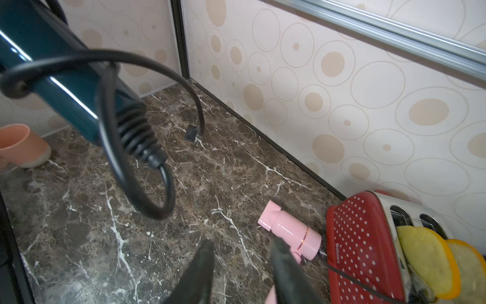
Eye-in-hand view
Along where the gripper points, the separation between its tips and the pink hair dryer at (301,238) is 0.23 m.
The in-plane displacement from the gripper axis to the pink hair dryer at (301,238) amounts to 0.15 m right and 0.29 m down.
